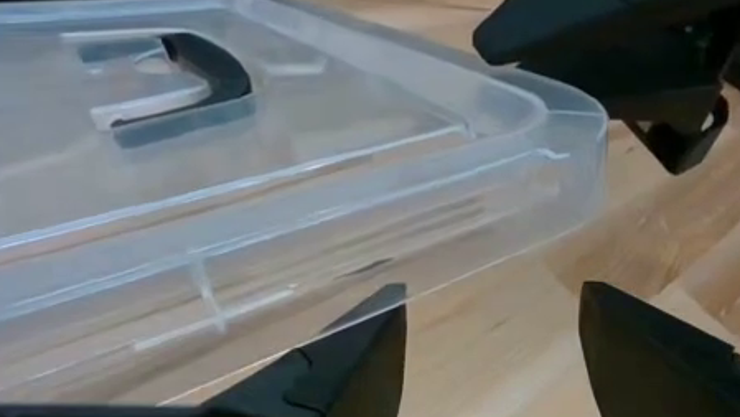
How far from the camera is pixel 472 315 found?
20.3cm

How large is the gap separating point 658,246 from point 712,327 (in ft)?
0.149

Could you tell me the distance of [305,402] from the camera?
0.201 ft

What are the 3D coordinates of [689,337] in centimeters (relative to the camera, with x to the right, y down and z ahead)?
(4.6, 1.9, 7.2)

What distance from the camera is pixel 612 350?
0.083 m

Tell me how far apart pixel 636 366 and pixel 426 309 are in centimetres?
13.0

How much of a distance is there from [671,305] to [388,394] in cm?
18.9

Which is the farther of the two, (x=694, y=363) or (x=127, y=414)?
(x=694, y=363)

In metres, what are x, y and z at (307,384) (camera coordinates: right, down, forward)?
(-0.007, 0.022, 0.066)

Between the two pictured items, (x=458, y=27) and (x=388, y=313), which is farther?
(x=458, y=27)

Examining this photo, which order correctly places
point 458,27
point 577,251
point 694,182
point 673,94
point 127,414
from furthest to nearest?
point 458,27 > point 694,182 > point 577,251 > point 673,94 > point 127,414

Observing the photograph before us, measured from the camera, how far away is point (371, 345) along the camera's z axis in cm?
7.7

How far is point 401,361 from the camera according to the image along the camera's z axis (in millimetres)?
97

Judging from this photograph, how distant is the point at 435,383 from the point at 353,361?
12.1 centimetres

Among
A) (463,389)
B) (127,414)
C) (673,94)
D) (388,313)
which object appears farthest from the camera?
(463,389)

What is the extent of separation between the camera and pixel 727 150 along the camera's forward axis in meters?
0.316

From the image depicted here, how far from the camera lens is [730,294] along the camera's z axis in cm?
23.4

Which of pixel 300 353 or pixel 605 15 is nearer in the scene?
pixel 300 353

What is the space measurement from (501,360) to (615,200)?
0.123 m

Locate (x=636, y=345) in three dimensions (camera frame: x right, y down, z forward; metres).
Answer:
(0.039, 0.020, 0.074)

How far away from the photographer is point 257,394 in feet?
0.210

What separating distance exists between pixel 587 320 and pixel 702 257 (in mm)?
198

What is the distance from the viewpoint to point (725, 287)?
23.6 cm
